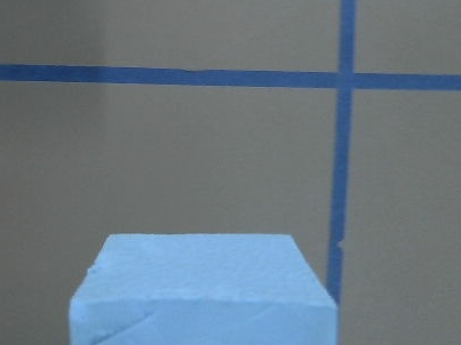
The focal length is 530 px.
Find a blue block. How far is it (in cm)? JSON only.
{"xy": [187, 301], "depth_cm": 11.4}
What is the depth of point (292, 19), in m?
0.322
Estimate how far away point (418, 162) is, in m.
0.329
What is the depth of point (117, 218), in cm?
32.8
